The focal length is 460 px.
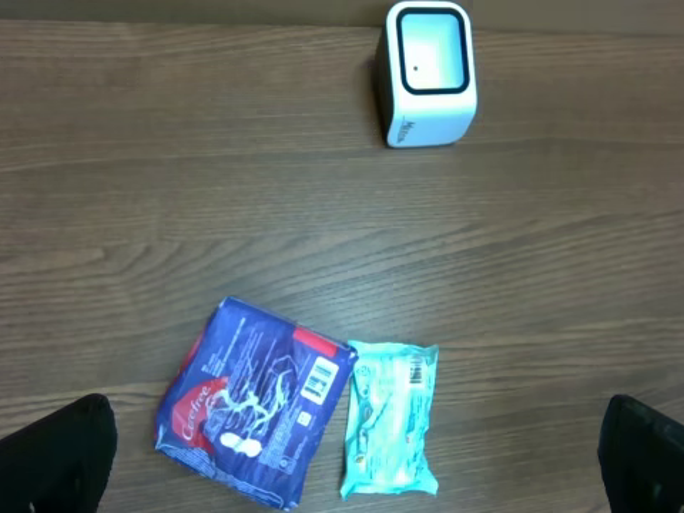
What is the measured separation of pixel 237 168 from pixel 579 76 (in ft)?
1.453

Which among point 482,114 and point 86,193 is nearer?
point 86,193

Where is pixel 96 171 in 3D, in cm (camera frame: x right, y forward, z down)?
(-23.3, 44.0, -8.0)

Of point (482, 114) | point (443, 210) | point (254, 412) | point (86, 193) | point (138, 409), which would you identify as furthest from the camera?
point (482, 114)

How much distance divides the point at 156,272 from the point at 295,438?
0.196 meters

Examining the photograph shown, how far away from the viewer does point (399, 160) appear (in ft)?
1.632

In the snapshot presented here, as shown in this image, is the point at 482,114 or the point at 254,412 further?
the point at 482,114

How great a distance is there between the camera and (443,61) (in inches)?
17.82

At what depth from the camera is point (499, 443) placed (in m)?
0.423

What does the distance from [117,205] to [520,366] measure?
1.361 feet

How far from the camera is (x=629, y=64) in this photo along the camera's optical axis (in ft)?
1.962

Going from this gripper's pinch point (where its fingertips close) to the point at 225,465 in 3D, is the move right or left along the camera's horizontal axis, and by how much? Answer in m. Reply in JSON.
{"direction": "left", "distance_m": 0.083}

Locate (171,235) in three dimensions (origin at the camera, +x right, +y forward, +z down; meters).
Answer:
(-0.158, 0.433, -0.019)

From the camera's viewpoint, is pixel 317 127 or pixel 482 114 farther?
pixel 482 114

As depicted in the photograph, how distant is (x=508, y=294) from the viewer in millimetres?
471

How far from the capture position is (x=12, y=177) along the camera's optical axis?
1.398ft

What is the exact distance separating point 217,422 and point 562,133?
19.28 inches

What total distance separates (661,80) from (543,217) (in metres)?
0.292

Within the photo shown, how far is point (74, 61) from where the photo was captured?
0.470 m

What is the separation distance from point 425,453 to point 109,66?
49.0cm

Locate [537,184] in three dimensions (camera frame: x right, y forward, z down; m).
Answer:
(0.221, 0.517, -0.081)

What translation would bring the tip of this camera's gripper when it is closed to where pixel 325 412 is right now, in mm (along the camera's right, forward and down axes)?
(-13, 259, 86)

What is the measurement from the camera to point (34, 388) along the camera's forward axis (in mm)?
378

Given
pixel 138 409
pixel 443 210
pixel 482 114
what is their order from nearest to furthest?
pixel 138 409, pixel 443 210, pixel 482 114

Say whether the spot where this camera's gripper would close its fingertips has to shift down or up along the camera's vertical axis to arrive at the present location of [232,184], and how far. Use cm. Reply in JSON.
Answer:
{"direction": "up", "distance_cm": 10.5}

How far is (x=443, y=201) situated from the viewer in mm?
491

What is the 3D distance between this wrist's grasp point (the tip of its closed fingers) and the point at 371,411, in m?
0.314
